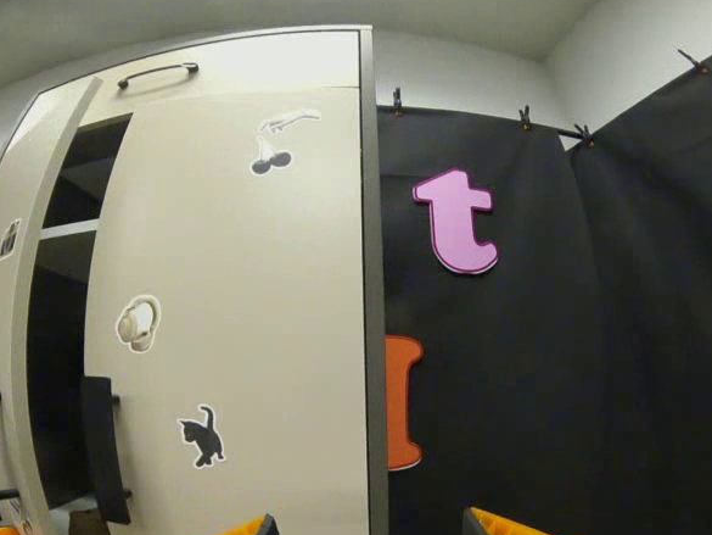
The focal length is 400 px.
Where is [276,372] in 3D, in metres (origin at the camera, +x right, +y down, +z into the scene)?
(-0.061, 0.089, 0.279)

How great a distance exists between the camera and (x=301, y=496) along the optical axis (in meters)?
0.249

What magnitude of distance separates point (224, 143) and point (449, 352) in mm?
558

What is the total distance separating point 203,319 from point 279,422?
0.110 meters

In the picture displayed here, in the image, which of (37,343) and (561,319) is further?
(561,319)

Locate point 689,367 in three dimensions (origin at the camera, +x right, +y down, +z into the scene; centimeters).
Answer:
(64.8, 17.9, 52.0)

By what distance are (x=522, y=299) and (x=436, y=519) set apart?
0.531m

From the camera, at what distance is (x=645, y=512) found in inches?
18.49

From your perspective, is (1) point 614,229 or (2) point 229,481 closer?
(2) point 229,481

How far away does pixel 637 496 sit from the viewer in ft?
1.678

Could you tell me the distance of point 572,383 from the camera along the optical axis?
0.674 metres

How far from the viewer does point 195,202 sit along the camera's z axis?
0.323m

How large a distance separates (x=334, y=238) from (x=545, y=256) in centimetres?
63.1

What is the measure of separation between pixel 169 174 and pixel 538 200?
0.795 m

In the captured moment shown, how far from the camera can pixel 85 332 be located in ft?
0.917

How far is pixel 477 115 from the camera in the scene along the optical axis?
3.145 ft

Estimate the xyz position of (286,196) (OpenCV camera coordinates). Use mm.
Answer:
(-59, -71, 327)

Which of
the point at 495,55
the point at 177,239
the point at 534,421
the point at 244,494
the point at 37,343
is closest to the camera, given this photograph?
the point at 244,494

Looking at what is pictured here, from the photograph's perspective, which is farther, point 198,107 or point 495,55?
point 495,55

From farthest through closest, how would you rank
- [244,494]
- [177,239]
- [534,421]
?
[534,421] → [177,239] → [244,494]

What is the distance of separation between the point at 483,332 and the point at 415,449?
28.5 cm

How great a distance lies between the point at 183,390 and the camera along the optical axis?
0.270 meters

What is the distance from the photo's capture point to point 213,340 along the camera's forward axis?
0.932ft
